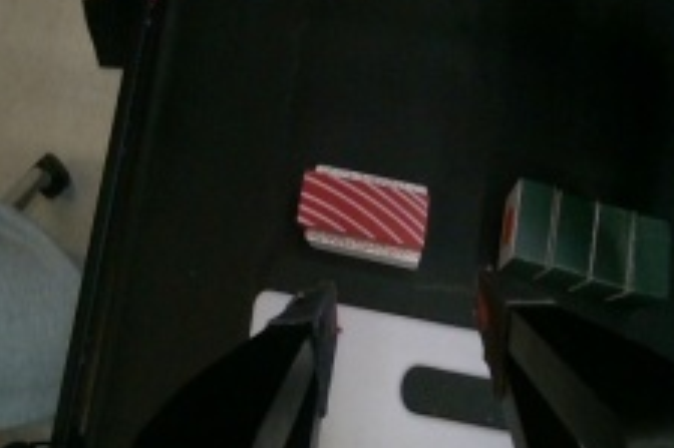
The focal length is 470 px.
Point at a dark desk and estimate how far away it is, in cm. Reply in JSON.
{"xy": [212, 190], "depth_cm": 31.4}
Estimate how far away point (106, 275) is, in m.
0.30
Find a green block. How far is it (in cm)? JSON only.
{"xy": [585, 242], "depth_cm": 27.1}
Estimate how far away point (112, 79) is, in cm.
107.3
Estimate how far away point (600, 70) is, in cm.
33.3
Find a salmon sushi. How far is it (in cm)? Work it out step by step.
Location: (368, 211)
Opposite edges: (300, 204), (424, 228)
Span in pixels = sqrt((424 - 300)^2 + (228 - 204)^2) = 126 px
Real span ≈ 7.5 cm
Distance from the camera = focal length * real span / span in pixels = 470 * 7.5 / 126 = 28.0 cm
